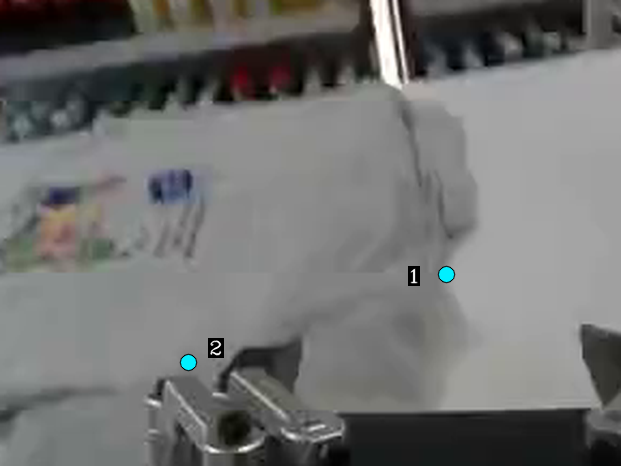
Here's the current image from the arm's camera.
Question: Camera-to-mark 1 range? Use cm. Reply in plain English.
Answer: Looking through the camera, mark 1 is about 33.8 cm away.

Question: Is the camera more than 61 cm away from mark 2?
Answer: No

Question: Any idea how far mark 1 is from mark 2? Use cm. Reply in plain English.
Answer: The vector from mark 1 to mark 2 has a length of 12.3 cm.

